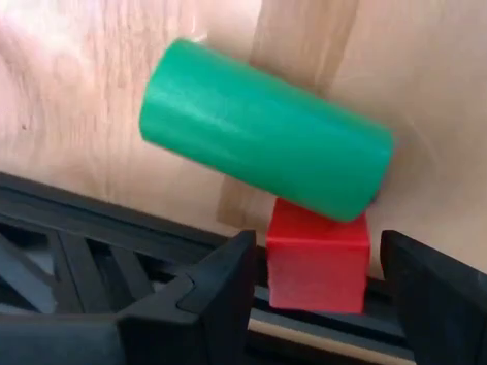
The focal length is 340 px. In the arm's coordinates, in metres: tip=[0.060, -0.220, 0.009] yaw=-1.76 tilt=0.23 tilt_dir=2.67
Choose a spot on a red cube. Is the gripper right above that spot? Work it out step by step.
Red cube: pixel (319, 265)
Where the gripper would land: (315, 247)
Offset right in the picture ~ 0.001 m
Offset up in the picture ~ 0.004 m
Picture right, in the arm's axes = (cos(yaw), sin(yaw)) = (cos(-1.76), sin(-1.76)) = (-0.188, -0.982)
Picture up, in the arm's axes = (-sin(yaw), cos(yaw)) = (0.982, -0.188)
Move = offset right * picture right + offset up * picture up = 0.001 * (-0.188, -0.982) + 0.004 * (0.982, -0.188) = (0.004, -0.002) m
Target = tip + move = (0.060, -0.220) + (0.004, -0.002) = (0.064, -0.222) m
Length of the move = sqrt(0.004**2 + (-0.002)**2) = 0.004 m
Lined up (within 0.02 m)? 0.004 < 0.02, so yes
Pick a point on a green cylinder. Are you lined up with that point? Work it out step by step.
Green cylinder: pixel (260, 130)
Where the gripper would land: (315, 247)
Offset right in the picture ~ -0.015 m
Offset up in the picture ~ 0.045 m
Picture right, in the arm's axes = (cos(yaw), sin(yaw)) = (cos(-1.76), sin(-1.76)) = (-0.188, -0.982)
Picture up, in the arm's axes = (-sin(yaw), cos(yaw)) = (0.982, -0.188)
Move = offset right * picture right + offset up * picture up = -0.015 * (-0.188, -0.982) + 0.045 * (0.982, -0.188) = (0.047, 0.006) m
Target = tip + move = (0.060, -0.220) + (0.047, 0.006) = (0.107, -0.214) m
Length of the move = sqrt(0.047**2 + 0.006**2) = 0.047 m
Lined up (within 0.02 m)? 0.047 >= 0.02, so no
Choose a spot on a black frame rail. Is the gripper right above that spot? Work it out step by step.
Black frame rail: pixel (74, 257)
Where the gripper would land: (315, 247)
Offset right in the picture ~ -0.076 m
Offset up in the picture ~ 0.000 m
Picture right, in the arm's axes = (cos(yaw), sin(yaw)) = (cos(-1.76), sin(-1.76)) = (-0.188, -0.982)
Picture up, in the arm's axes = (-sin(yaw), cos(yaw)) = (0.982, -0.188)
Move = offset right * picture right + offset up * picture up = -0.076 * (-0.188, -0.982) + 0.000 * (0.982, -0.188) = (0.014, 0.075) m
Target = tip + move = (0.060, -0.220) + (0.014, 0.075) = (0.074, -0.145) m
Length of the move = sqrt(0.014**2 + 0.075**2) = 0.076 m
Lined up (within 0.02 m)? 0.076 >= 0.02, so no
